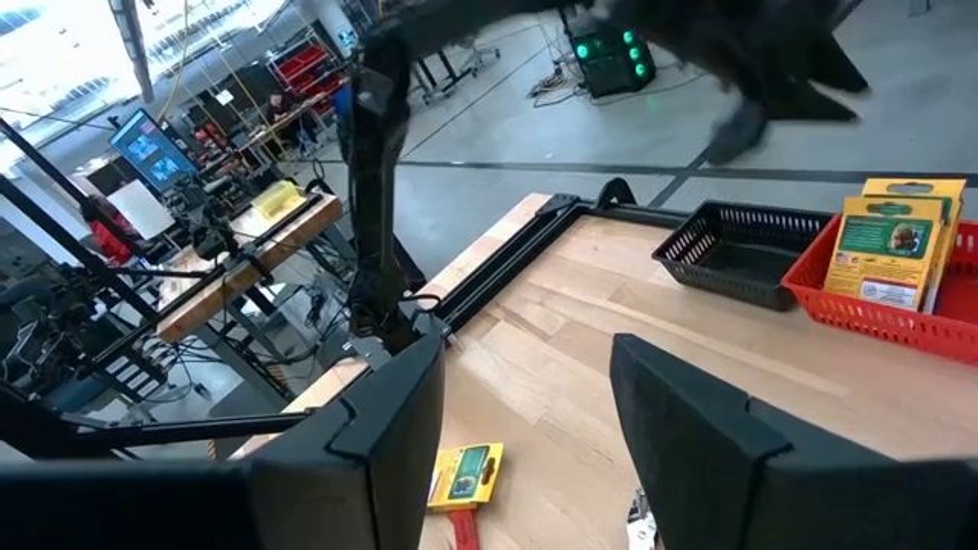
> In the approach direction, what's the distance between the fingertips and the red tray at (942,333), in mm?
237 millimeters
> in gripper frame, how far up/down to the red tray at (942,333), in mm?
119 millimeters down
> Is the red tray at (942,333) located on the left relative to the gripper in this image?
no
